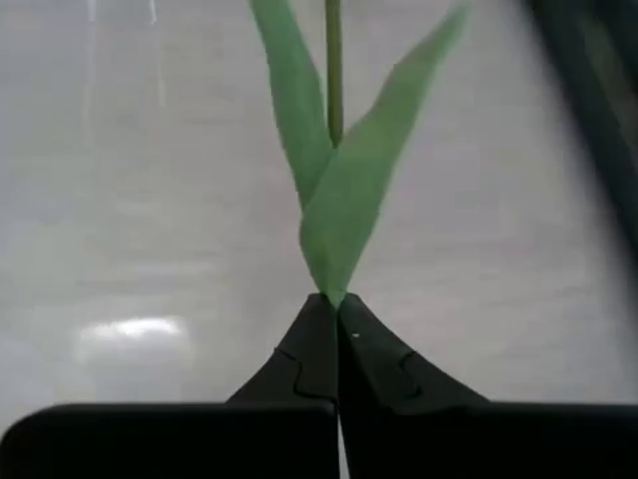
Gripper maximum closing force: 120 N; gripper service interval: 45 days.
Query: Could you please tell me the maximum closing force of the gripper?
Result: 120 N
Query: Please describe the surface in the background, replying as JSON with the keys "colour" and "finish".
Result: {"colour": "light grey", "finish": "shiny"}
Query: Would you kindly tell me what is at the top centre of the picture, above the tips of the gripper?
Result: It is a green stem with two long leaves.
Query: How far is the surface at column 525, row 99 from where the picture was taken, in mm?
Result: 251 mm
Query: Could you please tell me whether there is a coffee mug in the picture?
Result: No, there isn't.
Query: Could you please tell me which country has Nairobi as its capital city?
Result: Kenya
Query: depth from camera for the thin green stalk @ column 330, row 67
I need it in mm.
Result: 229 mm
